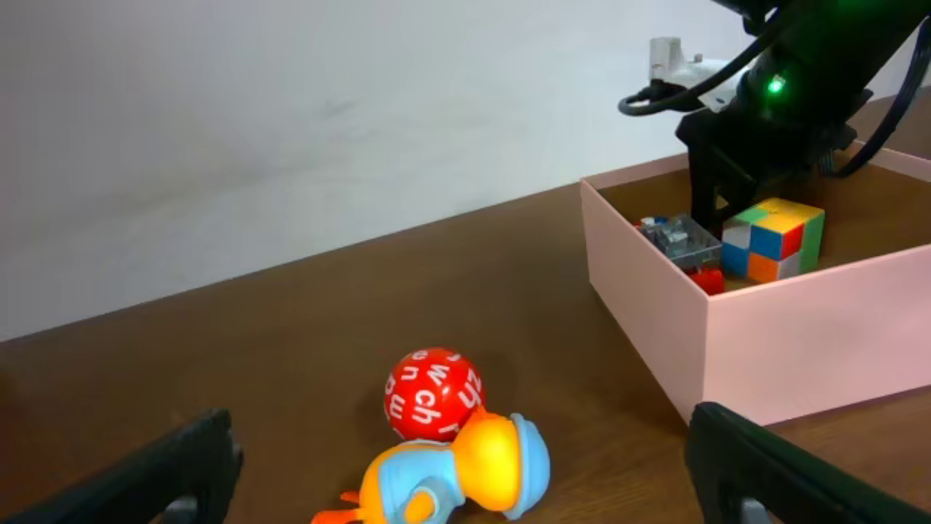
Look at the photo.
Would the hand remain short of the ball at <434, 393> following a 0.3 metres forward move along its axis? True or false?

False

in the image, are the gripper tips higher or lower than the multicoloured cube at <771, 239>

Lower

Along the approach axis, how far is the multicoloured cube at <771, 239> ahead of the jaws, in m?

0.238 metres

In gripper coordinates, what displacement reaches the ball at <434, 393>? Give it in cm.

Left 2.0 centimetres, down 12.5 centimetres and forward 15.2 centimetres

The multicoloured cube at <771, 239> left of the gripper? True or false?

False

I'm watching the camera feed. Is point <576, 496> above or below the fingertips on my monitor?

Below

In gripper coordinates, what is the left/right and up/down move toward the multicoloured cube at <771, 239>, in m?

Right 0.218 metres and down 0.060 metres

